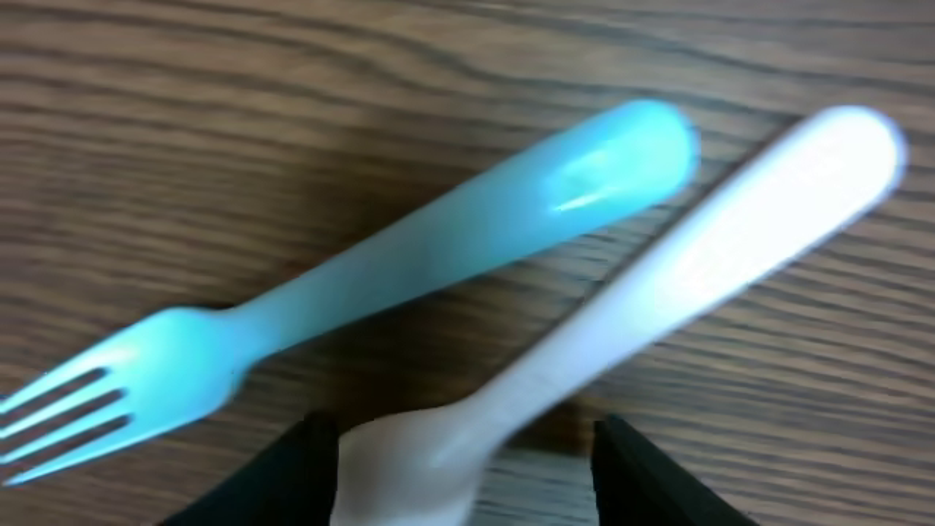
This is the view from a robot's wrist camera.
(1) What distance along the pointing axis separates the jaws from the light blue fork at <602, 170>?
Solution: ~0.9 in
(2) I'm the arm. In my wrist camera, how far is the white spoon at <417, 453> above or below where I'm pointing?
Solution: 0.4 in down
(3) vertical gripper-frame offset to the light blue fork at <602, 170>?
Solution: 1.9 in up
(4) State whether the light blue fork at <602, 170> appears left or right of the gripper.
Solution: right
